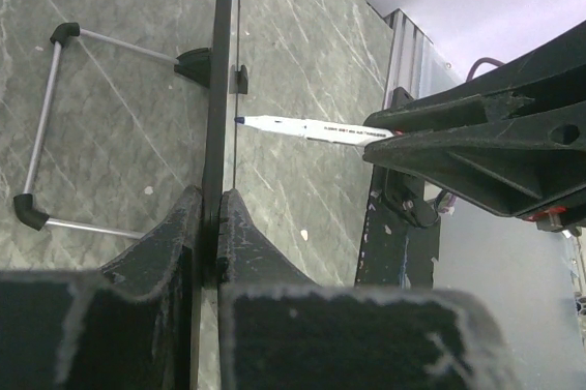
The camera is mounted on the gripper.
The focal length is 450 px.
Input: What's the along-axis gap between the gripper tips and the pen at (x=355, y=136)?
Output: About 5.9 cm
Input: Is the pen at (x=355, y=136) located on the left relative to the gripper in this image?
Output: No
